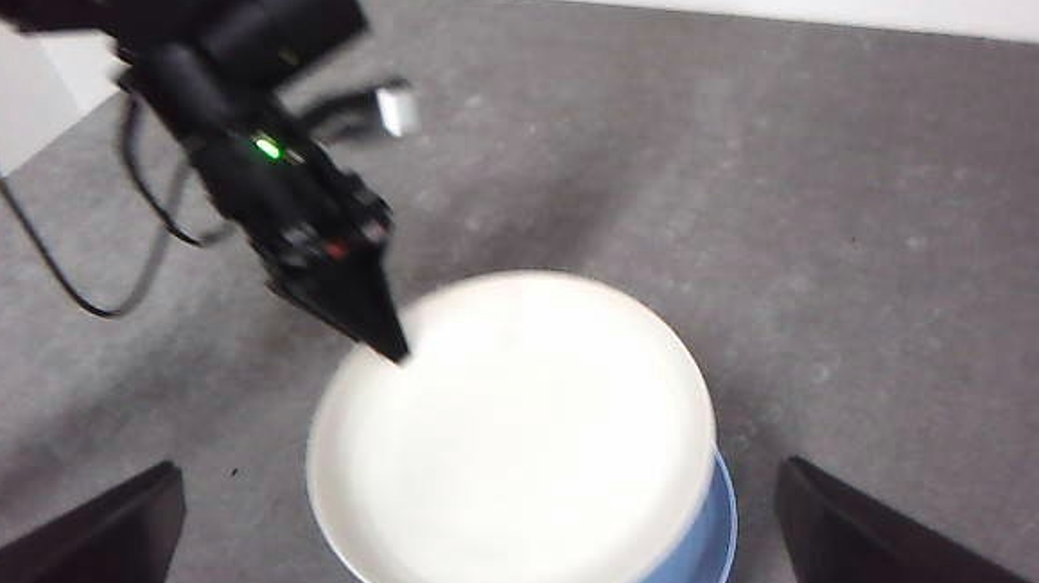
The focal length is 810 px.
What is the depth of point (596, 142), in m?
0.710
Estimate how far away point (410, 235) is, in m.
0.669
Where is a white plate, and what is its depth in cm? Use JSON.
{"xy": [503, 481], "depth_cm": 39.3}
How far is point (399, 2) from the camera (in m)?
0.955
